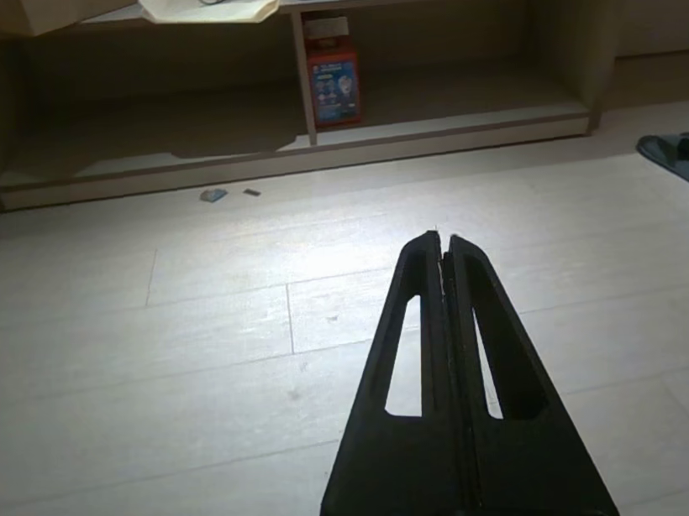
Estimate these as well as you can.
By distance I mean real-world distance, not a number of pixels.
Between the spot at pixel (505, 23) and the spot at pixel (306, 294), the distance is 4.1 feet.
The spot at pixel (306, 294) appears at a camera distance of 3.6 feet.
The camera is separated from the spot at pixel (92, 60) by 5.6 feet.
